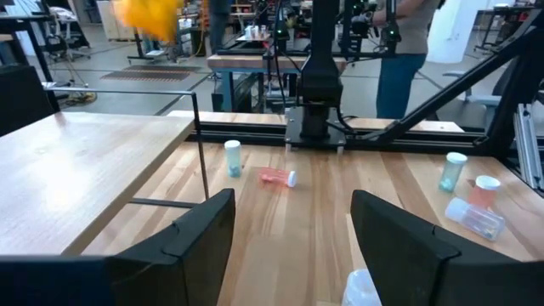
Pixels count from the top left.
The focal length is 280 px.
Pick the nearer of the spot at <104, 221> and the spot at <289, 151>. The spot at <104, 221>
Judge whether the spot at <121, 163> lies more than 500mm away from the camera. Nope
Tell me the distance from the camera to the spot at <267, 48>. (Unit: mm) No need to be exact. 1613mm
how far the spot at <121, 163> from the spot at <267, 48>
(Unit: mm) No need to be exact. 1508mm
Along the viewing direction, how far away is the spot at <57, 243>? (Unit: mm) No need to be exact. 168mm
